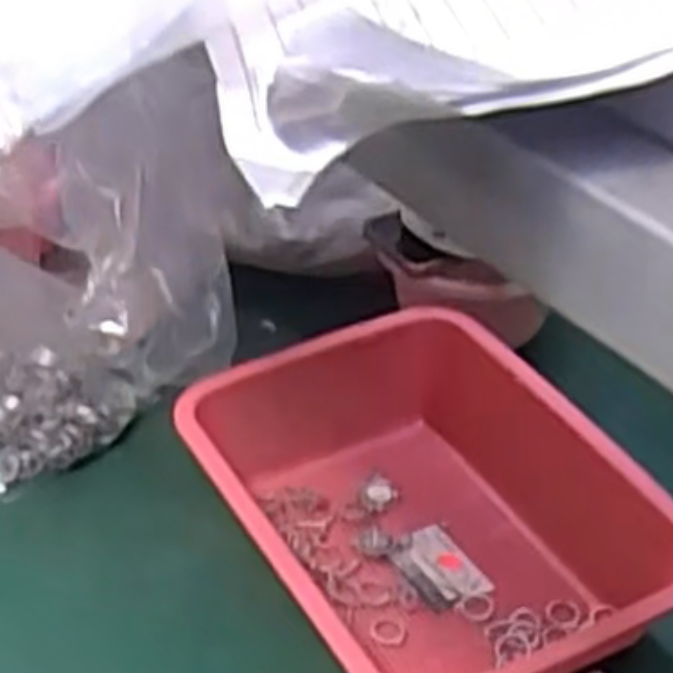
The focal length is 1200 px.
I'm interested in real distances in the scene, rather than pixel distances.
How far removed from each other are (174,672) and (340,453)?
208mm

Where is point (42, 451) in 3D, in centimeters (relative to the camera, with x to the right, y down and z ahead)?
(-20.5, 8.0, 82.5)

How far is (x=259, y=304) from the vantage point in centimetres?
99.6

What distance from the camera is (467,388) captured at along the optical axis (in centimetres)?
82.5

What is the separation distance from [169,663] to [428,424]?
0.26m

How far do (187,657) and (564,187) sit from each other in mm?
544

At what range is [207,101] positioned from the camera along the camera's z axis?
2.856 ft

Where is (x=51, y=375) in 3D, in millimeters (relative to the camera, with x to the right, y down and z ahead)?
(-205, 29, 856)

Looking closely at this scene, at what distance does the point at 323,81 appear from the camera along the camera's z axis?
22.2cm

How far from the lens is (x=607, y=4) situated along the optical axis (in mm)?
240

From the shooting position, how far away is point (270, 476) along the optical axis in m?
0.81

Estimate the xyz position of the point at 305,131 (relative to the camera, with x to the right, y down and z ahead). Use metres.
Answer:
(-0.006, -0.039, 0.238)

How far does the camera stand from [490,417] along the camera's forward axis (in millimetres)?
813

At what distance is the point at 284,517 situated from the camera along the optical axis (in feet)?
2.58

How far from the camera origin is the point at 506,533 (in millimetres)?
767

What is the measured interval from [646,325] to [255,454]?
0.59m

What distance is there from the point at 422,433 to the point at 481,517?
91 millimetres

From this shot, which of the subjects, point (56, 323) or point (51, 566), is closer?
point (51, 566)

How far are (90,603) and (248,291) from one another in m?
0.34
